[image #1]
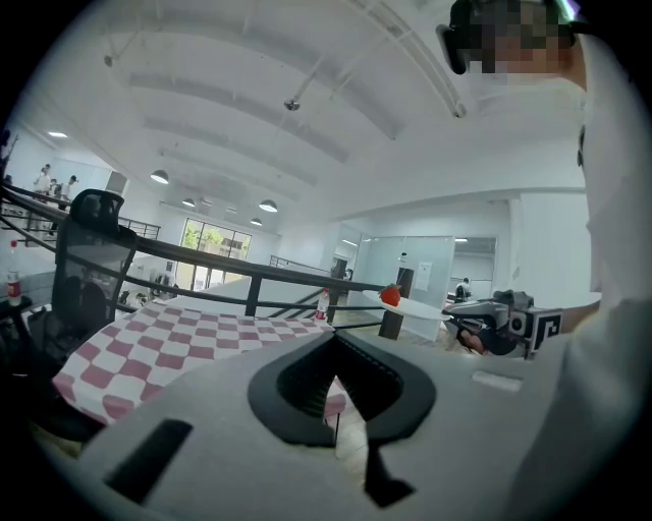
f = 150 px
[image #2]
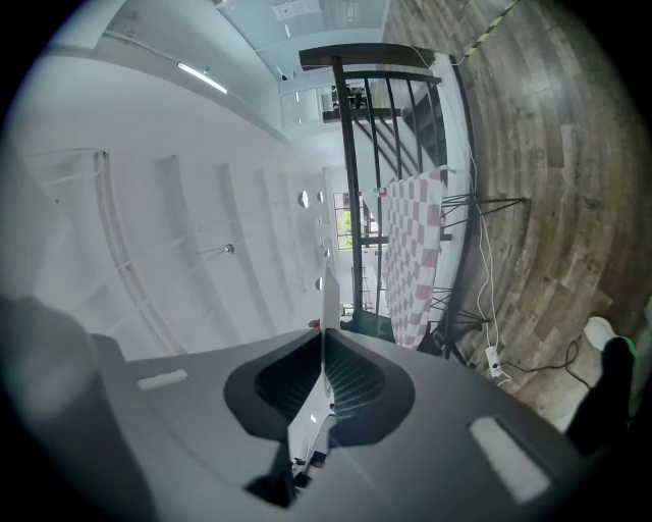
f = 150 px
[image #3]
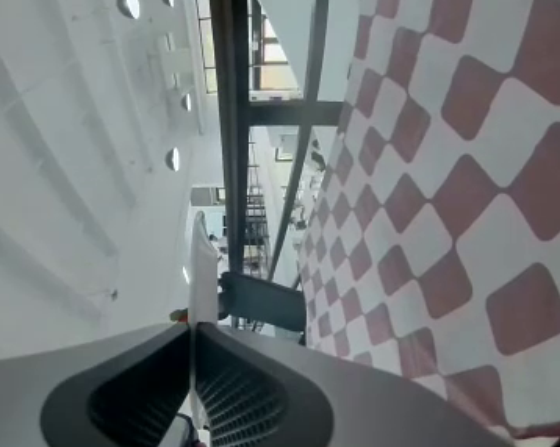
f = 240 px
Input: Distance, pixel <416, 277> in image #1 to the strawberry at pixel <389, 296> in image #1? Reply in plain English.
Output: The actual distance between pixel <416, 277> in image #1 and the strawberry at pixel <389, 296> in image #1 is close to 4.1 metres.
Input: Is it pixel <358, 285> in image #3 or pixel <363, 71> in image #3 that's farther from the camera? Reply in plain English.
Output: Comparing pixel <363, 71> in image #3 and pixel <358, 285> in image #3, the more distant object is pixel <358, 285> in image #3.
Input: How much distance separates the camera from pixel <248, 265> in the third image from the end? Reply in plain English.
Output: Relative to the camera, pixel <248, 265> in the third image from the end sits at a depth of 0.9 metres.
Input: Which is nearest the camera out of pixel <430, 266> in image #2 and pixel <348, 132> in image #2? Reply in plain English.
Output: Pixel <430, 266> in image #2 and pixel <348, 132> in image #2 differ in depth, and the closer of them is pixel <430, 266> in image #2.
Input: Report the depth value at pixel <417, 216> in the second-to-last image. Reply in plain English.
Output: Relative to the camera, pixel <417, 216> in the second-to-last image sits at a depth of 0.7 metres.
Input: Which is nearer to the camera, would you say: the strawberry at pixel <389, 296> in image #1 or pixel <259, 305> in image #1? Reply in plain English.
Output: From the camera's viewpoint, the closer of the strawberry at pixel <389, 296> in image #1 and pixel <259, 305> in image #1 is the strawberry at pixel <389, 296> in image #1.
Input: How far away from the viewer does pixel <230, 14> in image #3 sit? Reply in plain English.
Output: From the lens, pixel <230, 14> in image #3 is about 0.4 metres away.
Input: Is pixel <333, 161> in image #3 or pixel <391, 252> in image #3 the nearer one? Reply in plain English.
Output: Of pixel <333, 161> in image #3 and pixel <391, 252> in image #3, the shallower in depth is pixel <391, 252> in image #3.
